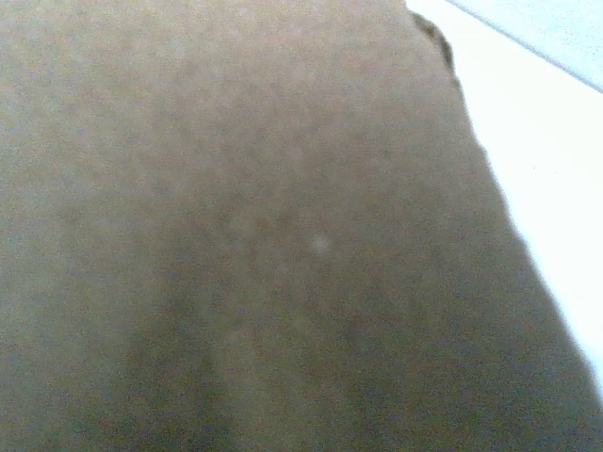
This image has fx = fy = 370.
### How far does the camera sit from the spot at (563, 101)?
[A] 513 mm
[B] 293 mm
B

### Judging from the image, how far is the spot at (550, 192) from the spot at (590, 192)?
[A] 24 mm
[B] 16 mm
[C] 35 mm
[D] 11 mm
C

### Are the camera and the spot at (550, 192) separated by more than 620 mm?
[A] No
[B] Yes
A

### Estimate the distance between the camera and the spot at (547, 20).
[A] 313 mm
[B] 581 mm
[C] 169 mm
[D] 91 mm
A

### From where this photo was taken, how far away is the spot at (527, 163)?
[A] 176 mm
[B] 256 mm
B

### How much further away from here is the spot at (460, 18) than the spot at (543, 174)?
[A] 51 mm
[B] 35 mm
A

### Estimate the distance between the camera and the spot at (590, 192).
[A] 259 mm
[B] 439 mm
A

